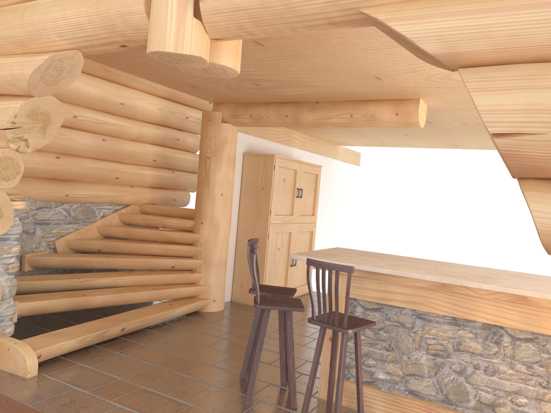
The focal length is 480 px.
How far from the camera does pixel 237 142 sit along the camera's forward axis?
7.52 m

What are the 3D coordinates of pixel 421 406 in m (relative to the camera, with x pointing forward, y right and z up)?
(3.83, 1.17, -1.61)

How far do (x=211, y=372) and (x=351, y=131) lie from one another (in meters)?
5.34

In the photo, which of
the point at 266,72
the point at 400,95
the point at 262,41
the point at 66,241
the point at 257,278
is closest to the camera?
the point at 262,41

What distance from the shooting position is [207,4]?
114 inches

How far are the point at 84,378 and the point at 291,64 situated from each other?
3453 mm

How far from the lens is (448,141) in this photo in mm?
8830

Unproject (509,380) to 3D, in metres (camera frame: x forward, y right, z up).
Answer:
(3.57, 1.75, -1.30)

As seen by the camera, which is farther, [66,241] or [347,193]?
[347,193]

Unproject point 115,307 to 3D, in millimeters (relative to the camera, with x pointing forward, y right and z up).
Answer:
(6719, -2246, -1428)

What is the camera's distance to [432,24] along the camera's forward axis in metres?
2.25

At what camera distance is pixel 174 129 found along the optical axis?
26.4 ft

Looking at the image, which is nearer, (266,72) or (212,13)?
(212,13)

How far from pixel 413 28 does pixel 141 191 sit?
231 inches

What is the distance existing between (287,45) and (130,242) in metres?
3.97

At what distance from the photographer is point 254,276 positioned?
156 inches

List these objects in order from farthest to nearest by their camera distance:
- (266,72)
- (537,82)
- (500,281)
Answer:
1. (266,72)
2. (500,281)
3. (537,82)

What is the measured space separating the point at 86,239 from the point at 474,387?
525 cm

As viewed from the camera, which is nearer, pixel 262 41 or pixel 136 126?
pixel 262 41

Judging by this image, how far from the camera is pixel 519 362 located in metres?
3.58

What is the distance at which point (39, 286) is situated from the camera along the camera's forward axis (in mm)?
5465

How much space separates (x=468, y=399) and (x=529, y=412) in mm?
418

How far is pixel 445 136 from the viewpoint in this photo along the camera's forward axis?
323 inches
